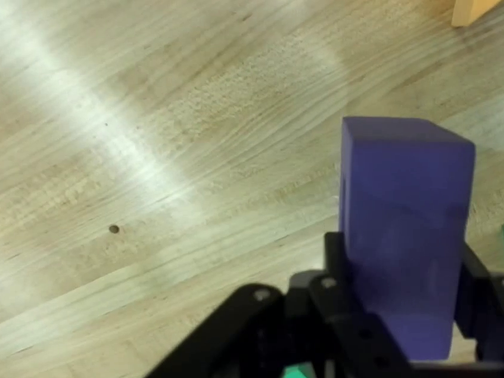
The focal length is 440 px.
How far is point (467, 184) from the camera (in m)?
0.13
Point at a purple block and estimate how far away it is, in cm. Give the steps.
Position in the image: (406, 158)
Edge pixels: (345, 236), (463, 241)
Size in pixels = √((463 − 345)² + (241 − 236)²) = 118 px
Physical size ≈ 3.8 cm
Depth = focal length × physical size ÷ size in pixels = 440 × 3.8 ÷ 118 = 14.2 cm
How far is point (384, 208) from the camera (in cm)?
13.5
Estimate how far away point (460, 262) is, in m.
0.14
